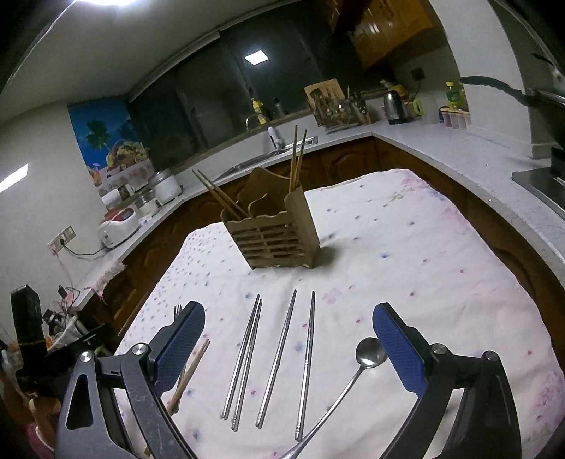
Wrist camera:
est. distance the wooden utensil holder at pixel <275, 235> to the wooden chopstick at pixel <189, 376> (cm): 28
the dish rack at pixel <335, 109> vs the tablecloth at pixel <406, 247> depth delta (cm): 106
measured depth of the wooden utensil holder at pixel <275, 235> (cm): 38
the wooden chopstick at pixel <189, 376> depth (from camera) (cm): 27
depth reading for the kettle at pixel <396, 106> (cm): 102
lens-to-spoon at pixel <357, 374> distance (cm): 20
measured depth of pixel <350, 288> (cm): 31
